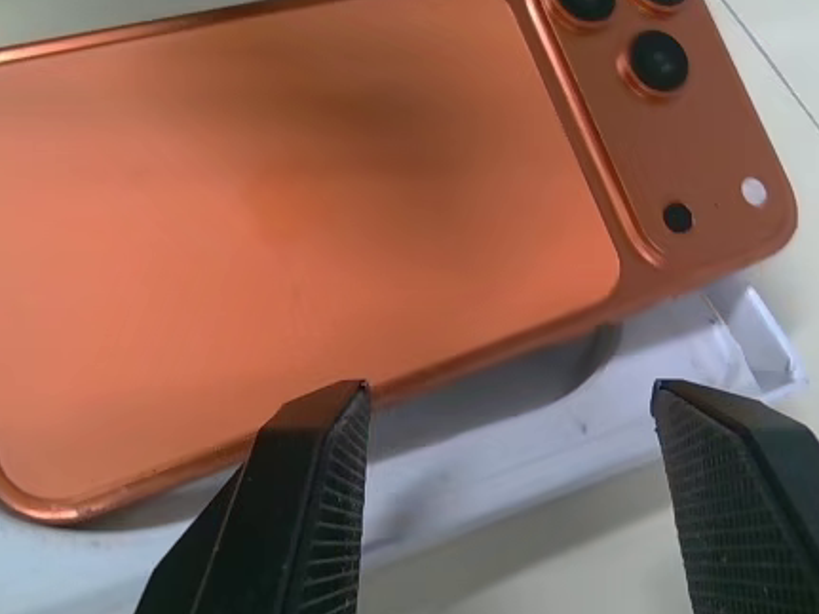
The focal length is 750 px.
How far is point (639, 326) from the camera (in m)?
0.174
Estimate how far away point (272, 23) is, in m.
0.133
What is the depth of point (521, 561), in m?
0.137
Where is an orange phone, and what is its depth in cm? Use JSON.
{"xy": [179, 223], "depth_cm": 12.2}
